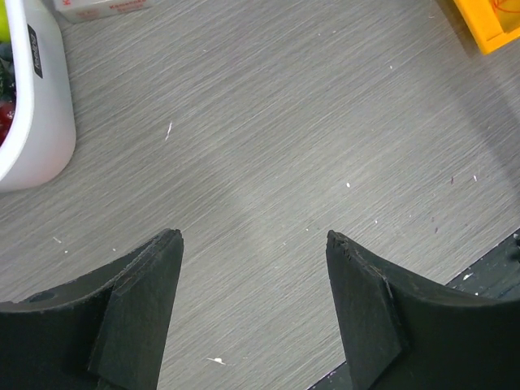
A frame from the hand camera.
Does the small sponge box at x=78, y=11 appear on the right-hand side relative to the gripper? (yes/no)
No.

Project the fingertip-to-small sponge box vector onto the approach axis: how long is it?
About 321 millimetres.

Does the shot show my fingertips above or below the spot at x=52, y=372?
Above.

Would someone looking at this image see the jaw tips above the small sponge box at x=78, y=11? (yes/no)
No.

